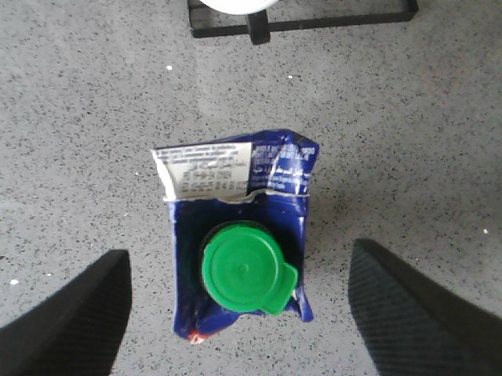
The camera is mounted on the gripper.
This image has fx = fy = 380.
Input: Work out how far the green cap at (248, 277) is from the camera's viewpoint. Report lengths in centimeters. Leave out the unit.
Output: 14.8
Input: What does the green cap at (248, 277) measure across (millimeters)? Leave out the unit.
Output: 37
